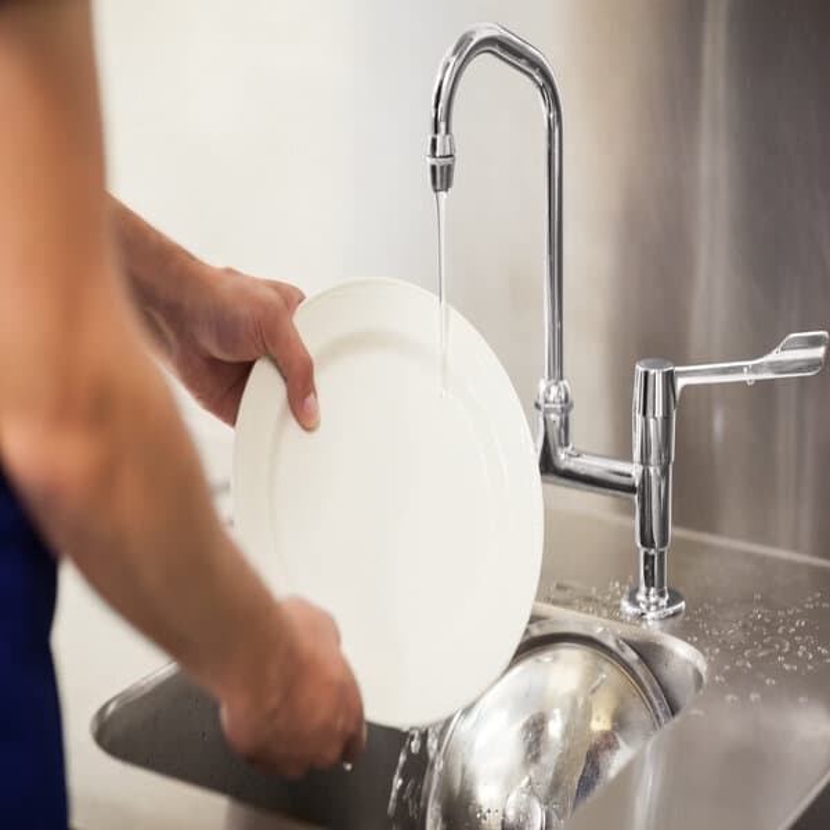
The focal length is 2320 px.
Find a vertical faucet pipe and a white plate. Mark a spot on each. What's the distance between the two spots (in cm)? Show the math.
Vertical faucet pipe: pixel (552, 132), depth ~ 161.3 cm
White plate: pixel (396, 497), depth ~ 157.5 cm
Difference across the image ~ 27.4 cm
Depth difference = 161.3 - 157.5 = 3.8 cm
Straight-line distance = sqrt(difference across the image**2 + depth difference**2) = sqrt(27.4**2 + 3.8**2) = 27.7 cm
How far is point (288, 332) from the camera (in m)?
1.538
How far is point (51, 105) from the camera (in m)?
1.100
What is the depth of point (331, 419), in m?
1.574
